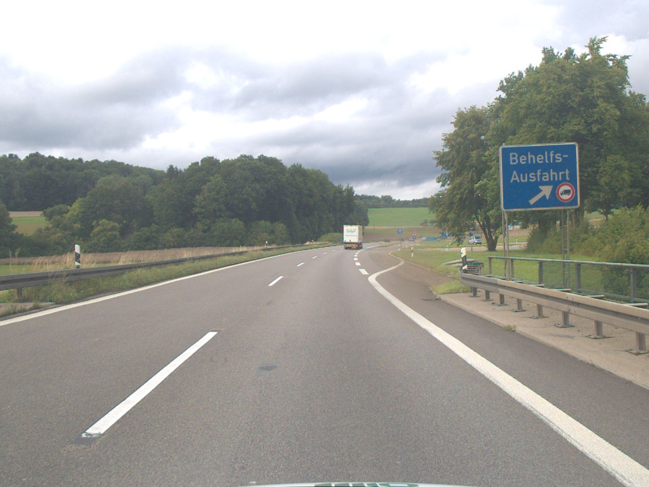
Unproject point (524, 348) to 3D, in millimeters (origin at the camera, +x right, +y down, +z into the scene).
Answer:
(2929, 1455, 9561)

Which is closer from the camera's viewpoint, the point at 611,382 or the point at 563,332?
the point at 611,382

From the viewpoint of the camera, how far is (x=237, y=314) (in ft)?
45.4

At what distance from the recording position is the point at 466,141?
7214cm

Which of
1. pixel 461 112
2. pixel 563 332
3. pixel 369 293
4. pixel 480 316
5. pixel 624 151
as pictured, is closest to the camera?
pixel 563 332

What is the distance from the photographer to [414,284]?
23.7m

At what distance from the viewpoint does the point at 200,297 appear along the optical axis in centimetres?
1785

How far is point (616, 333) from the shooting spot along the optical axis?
10068 mm

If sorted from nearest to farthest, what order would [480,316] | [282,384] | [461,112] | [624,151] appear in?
[282,384] < [480,316] < [624,151] < [461,112]

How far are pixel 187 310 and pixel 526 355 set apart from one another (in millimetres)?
8026

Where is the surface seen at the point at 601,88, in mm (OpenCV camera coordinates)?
(17639, -9414, 41433)

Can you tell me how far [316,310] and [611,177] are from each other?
33.0 meters

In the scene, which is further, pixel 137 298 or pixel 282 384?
pixel 137 298

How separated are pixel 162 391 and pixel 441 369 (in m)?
3.36

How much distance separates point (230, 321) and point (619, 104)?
39844 millimetres

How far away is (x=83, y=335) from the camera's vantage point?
10292mm

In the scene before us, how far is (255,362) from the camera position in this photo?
833 centimetres

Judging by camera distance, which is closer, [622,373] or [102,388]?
[102,388]

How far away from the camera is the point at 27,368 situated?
771cm

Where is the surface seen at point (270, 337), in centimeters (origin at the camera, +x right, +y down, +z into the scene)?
(-86, 143, 1050)

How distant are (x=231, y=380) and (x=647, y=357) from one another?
17.0 ft

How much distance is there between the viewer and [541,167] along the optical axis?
2099 centimetres

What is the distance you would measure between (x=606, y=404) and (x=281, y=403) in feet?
10.2
